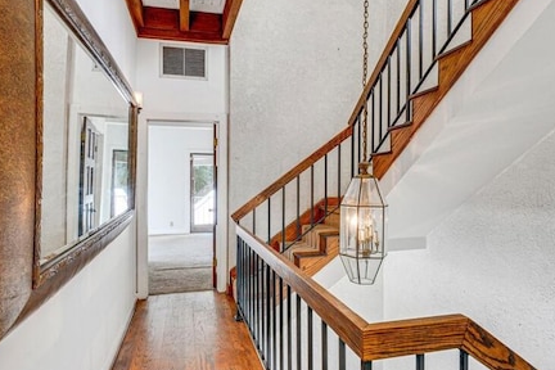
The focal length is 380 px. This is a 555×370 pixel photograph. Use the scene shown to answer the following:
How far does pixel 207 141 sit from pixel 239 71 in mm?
5076

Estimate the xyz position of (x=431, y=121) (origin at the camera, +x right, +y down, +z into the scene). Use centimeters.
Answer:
(81, -34, 204)

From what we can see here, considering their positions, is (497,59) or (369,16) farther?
(369,16)

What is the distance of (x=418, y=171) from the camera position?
225 cm

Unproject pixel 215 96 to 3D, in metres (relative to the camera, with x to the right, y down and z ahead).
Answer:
(-0.72, -1.02, 4.41)

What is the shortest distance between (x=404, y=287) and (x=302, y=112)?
2132mm

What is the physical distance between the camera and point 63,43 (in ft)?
4.90

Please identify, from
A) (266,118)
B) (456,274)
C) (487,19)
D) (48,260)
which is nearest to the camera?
(48,260)

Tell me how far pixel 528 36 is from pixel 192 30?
3.49 metres

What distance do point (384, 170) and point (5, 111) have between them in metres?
2.03

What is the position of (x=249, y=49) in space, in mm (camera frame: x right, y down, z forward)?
(-302, -1482, 4180)

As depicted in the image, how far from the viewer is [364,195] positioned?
6.43 feet

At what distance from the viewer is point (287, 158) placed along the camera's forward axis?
4.28 meters

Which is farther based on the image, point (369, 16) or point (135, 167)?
point (369, 16)

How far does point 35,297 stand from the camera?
4.12 ft

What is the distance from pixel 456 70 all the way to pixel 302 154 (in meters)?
2.55

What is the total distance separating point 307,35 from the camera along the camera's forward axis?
14.2 ft

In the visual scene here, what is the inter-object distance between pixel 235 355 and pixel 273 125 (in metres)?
2.39

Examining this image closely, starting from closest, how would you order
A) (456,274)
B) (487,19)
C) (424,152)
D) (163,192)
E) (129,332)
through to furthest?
(487,19), (424,152), (456,274), (129,332), (163,192)

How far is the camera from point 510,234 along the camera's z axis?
227 centimetres

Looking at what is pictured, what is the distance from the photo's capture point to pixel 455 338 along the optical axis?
107 cm

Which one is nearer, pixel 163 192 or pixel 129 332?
pixel 129 332

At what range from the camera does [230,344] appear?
9.89ft
